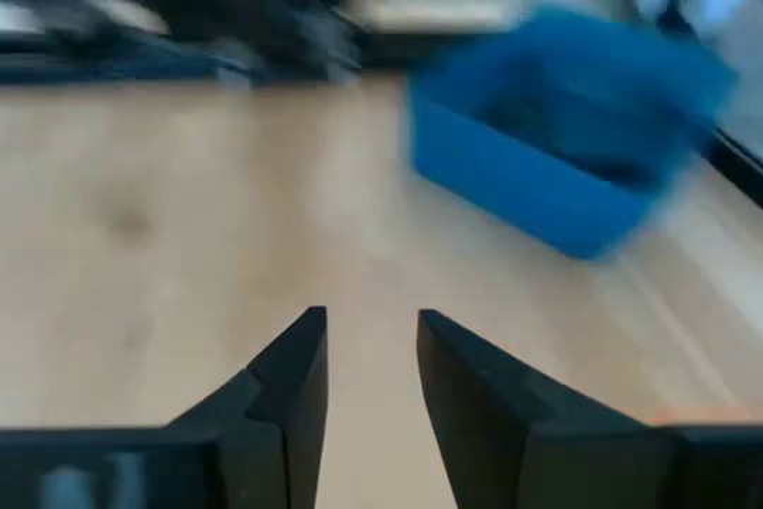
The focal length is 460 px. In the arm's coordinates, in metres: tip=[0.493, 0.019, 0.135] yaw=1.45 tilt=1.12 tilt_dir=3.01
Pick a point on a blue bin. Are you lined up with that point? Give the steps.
Blue bin: at (565, 135)
Going straight down, the gripper lands at: (352, 503)
Gap right in the image: about 0.199 m
Gap up in the image: about 0.301 m
Image right, in the arm's axes = (cos(yaw), sin(yaw)) = (cos(1.45), sin(1.45)) = (0.121, 0.993)
Image up, in the arm's axes = (-sin(yaw), cos(yaw)) = (-0.993, 0.121)
Move = gap right * image right + gap up * image up = 0.199 * (0.121, 0.993) + 0.301 * (-0.993, 0.121) = (-0.275, 0.234) m
Target = tip + move = (0.493, 0.019) + (-0.275, 0.234) = (0.218, 0.253) m
Distance to move = sqrt((-0.275)^2 + 0.234^2) = 0.361 m
Lined up (within 0.02 m)? 0.361 >= 0.02, so no
